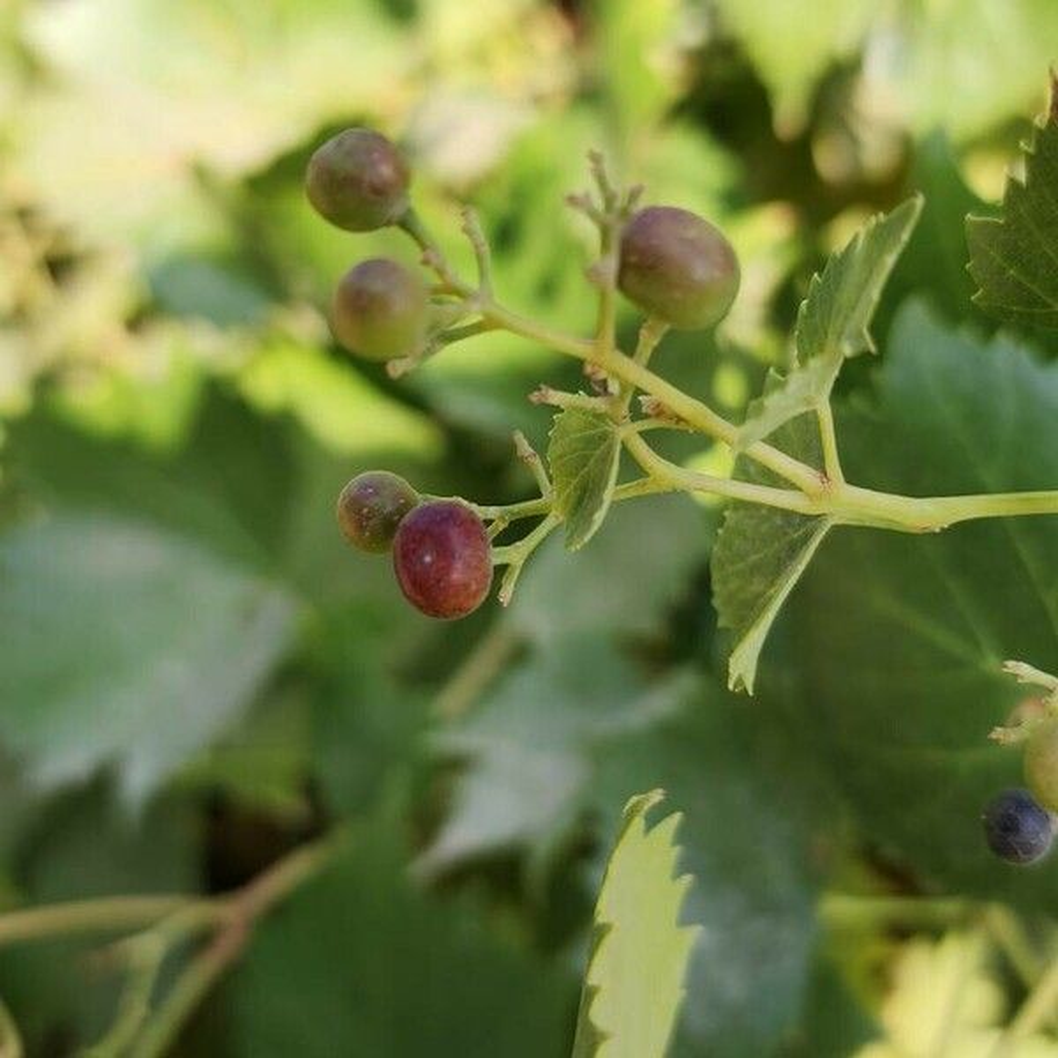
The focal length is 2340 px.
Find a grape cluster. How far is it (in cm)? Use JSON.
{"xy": [418, 316], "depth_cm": 22.3}
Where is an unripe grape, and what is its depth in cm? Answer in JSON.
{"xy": [678, 267], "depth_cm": 22.2}
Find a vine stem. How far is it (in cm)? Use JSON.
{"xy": [658, 394], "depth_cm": 23.1}
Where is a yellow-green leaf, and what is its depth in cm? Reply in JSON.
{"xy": [637, 942], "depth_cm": 26.3}
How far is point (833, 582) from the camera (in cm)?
32.7
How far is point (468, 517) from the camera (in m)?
0.231
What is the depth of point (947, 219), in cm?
34.6
